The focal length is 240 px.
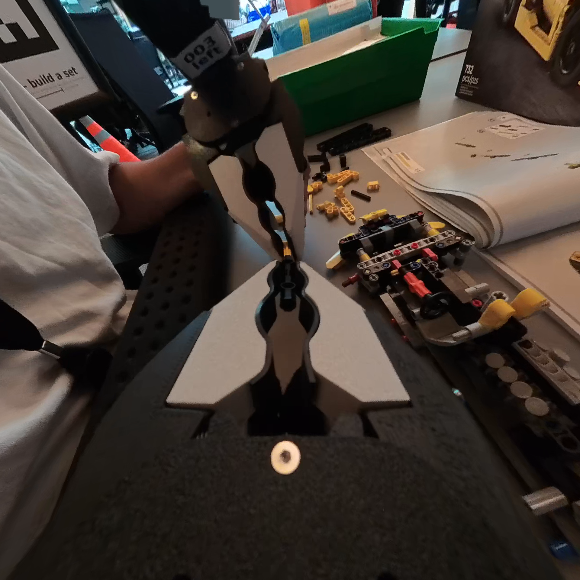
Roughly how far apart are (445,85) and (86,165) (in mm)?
635

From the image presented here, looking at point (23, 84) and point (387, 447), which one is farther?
point (23, 84)

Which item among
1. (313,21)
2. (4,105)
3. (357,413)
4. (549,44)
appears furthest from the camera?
(313,21)

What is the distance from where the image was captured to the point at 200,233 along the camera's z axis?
0.305 metres

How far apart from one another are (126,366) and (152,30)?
0.226 m

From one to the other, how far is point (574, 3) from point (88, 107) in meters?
0.744

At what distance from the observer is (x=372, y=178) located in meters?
0.335

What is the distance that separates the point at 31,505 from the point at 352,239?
301 millimetres

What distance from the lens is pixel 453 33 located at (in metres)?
0.694

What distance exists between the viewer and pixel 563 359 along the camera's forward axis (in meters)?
0.122

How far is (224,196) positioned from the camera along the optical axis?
0.609 feet

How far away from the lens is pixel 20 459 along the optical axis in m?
0.147

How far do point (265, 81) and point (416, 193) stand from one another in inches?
8.07

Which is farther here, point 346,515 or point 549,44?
point 549,44

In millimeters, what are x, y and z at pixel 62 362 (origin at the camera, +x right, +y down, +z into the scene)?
(-171, 55, 182)

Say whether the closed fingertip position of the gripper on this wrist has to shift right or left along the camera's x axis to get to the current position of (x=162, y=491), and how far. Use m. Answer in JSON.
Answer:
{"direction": "left", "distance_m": 0.023}

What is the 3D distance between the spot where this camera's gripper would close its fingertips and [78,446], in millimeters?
192

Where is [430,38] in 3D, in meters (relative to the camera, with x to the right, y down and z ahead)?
(0.227, -0.408, 0.395)

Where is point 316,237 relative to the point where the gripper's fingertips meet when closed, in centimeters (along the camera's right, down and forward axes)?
(3.2, -4.6, 13.3)

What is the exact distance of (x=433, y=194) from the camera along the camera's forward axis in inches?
10.55

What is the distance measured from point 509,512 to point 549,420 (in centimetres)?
11.0

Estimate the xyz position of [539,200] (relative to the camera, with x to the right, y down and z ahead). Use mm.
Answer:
(202, -73, 197)

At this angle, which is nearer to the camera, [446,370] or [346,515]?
[346,515]

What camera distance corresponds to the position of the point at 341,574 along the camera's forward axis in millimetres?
37

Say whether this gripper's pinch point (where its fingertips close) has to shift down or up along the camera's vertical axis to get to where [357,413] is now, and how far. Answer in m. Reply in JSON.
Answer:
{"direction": "down", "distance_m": 0.047}

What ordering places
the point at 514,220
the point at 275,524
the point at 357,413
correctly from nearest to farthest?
1. the point at 275,524
2. the point at 357,413
3. the point at 514,220

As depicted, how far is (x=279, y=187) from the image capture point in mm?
176
